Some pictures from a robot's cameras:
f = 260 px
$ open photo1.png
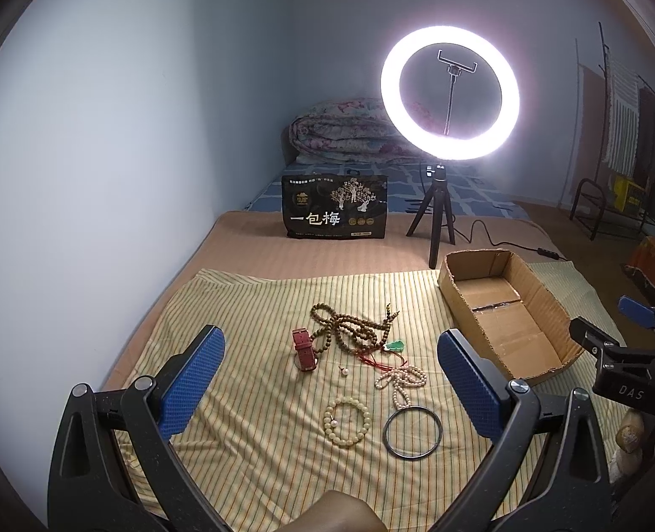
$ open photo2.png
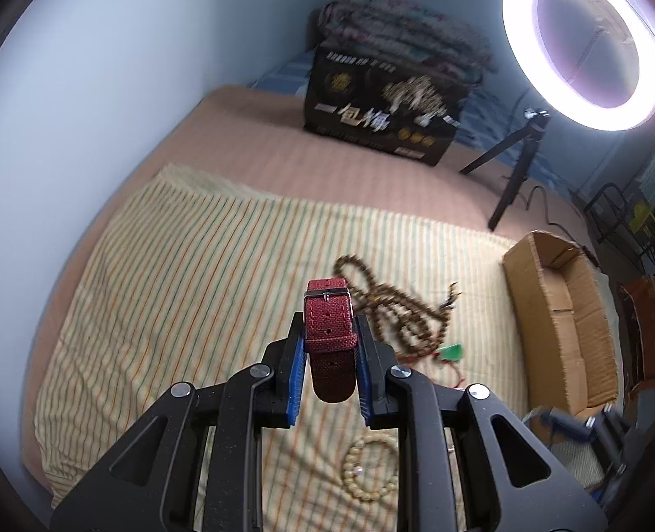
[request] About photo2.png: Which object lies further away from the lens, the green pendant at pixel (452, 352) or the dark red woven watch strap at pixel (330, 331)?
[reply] The green pendant.
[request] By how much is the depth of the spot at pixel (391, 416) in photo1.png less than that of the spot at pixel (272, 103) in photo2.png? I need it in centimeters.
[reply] 14.8 cm.
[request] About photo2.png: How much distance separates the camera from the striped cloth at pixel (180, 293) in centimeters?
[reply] Approximately 21.2 cm.
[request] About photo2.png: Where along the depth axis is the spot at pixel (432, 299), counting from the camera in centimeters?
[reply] Approximately 25.4 cm.
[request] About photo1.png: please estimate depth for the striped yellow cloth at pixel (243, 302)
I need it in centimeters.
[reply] Approximately 43.6 cm.
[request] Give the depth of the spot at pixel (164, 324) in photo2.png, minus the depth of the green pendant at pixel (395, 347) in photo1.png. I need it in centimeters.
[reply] -15.1 cm.
